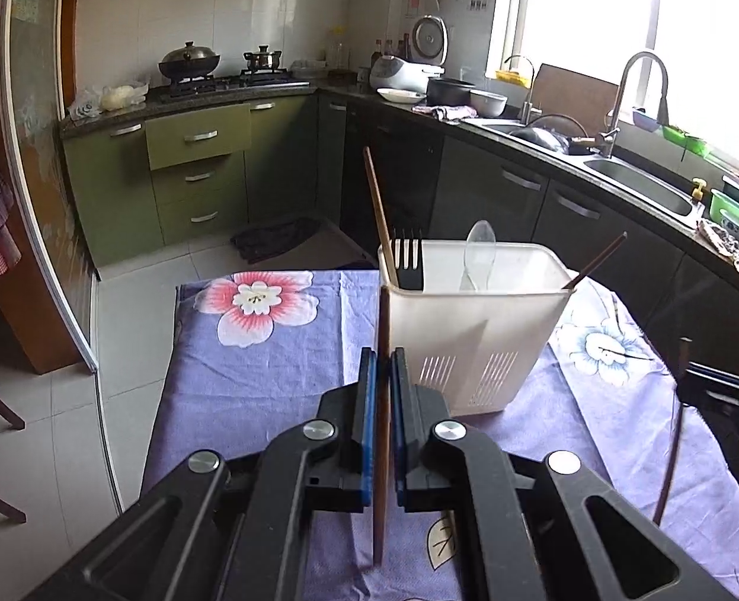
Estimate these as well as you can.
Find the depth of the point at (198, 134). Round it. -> 130 centimetres, roughly.
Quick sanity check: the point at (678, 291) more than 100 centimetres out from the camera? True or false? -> false
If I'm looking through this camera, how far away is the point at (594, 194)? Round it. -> The camera is 73 centimetres from the point at (594, 194).
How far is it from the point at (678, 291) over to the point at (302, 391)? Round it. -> About 82 centimetres.
